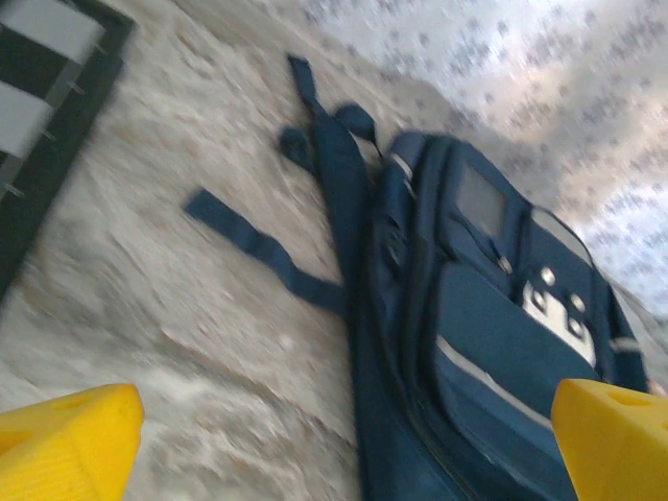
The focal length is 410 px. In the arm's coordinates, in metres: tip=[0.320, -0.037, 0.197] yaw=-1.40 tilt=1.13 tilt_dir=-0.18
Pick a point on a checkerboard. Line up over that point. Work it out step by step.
Checkerboard: at (42, 94)
Spot straight below the gripper: (145, 465)
Offset right in the picture: about -0.111 m
Offset up in the picture: about 0.175 m
Picture right, in the arm's axes = (cos(yaw), sin(yaw)) = (cos(-1.40), sin(-1.40)) = (0.170, -0.985)
Picture up, in the arm's axes = (-sin(yaw), cos(yaw)) = (0.985, 0.170)
Move = offset right * picture right + offset up * picture up = -0.111 * (0.170, -0.985) + 0.175 * (0.985, 0.170) = (0.154, 0.139) m
Target = tip + move = (0.320, -0.037) + (0.154, 0.139) = (0.474, 0.102) m
Distance to move = sqrt(0.154^2 + 0.139^2) = 0.207 m
Lined up to begin with (within 0.02 m)? 0.207 >= 0.02, so no
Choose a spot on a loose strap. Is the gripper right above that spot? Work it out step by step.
Loose strap: at (261, 251)
Spot straight below the gripper: (145, 465)
Offset right in the picture: about 0.047 m
Offset up in the picture: about 0.148 m
Picture right, in the arm's axes = (cos(yaw), sin(yaw)) = (cos(-1.40), sin(-1.40)) = (0.170, -0.985)
Picture up, in the arm's axes = (-sin(yaw), cos(yaw)) = (0.985, 0.170)
Move = offset right * picture right + offset up * picture up = 0.047 * (0.170, -0.985) + 0.148 * (0.985, 0.170) = (0.154, -0.021) m
Target = tip + move = (0.320, -0.037) + (0.154, -0.021) = (0.474, -0.058) m
Distance to move = sqrt(0.154^2 + (-0.021)^2) = 0.155 m
Lined up (within 0.02 m)? 0.155 >= 0.02, so no
